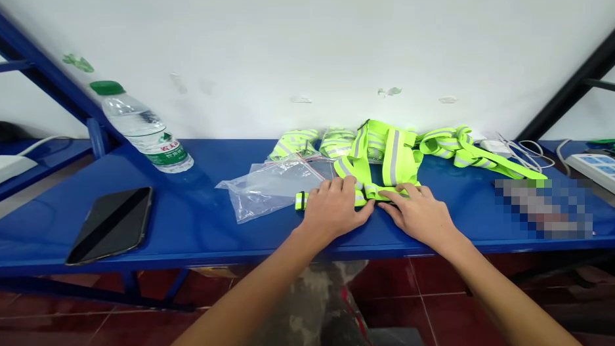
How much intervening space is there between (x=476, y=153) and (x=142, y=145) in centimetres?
68.3

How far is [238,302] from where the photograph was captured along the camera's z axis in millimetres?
260

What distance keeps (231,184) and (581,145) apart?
3.287ft

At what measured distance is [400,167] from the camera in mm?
376

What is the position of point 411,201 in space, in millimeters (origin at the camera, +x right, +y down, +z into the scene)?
(163, 60, 299)

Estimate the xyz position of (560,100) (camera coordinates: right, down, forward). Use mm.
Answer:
(624, -239, 384)

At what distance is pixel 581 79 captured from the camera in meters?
0.343

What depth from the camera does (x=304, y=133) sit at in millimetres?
525

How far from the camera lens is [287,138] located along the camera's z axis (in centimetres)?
50.8

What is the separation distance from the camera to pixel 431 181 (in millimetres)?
506

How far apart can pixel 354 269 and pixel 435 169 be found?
39.5 centimetres

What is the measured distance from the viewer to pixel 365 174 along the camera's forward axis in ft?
1.419

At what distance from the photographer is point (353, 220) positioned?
312 mm

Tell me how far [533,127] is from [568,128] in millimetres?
165

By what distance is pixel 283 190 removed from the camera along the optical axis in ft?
1.390

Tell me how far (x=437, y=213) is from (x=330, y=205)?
0.535ft

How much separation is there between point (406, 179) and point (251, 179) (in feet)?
1.026

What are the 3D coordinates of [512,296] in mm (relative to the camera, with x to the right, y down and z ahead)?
(246, 200, 210)
